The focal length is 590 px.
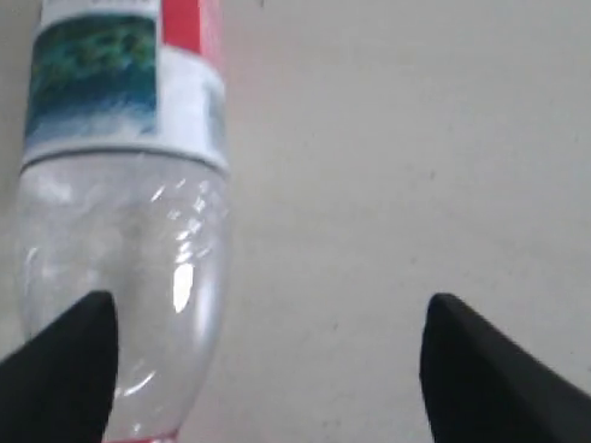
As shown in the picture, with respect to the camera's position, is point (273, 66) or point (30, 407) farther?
point (273, 66)

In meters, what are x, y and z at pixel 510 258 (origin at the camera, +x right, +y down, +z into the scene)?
(0.081, 0.014, 0.229)

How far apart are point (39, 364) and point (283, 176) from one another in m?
0.149

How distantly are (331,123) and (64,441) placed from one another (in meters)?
0.169

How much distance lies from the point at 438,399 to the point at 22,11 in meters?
0.216

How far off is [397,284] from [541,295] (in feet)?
0.176

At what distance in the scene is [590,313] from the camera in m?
0.227

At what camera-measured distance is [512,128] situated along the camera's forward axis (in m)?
0.244

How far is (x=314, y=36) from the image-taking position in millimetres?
246

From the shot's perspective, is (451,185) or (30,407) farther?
(451,185)

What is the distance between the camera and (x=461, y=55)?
0.826 feet

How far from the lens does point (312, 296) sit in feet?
0.705

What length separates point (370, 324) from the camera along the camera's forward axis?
215 mm

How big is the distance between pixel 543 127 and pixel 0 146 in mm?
213

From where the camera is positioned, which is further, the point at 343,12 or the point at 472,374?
the point at 343,12

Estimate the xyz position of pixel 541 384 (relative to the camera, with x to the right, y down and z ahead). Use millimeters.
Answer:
(35, 23, 88)

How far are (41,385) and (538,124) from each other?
8.74 inches

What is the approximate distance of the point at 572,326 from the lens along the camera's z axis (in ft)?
0.735

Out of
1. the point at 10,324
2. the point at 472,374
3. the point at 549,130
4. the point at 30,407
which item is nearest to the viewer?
the point at 30,407

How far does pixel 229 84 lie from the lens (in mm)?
235

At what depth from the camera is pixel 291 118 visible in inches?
9.21

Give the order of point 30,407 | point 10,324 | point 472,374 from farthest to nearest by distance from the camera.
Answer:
point 10,324 > point 472,374 > point 30,407

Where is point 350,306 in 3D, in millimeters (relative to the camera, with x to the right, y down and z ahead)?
(20, 30, 216)
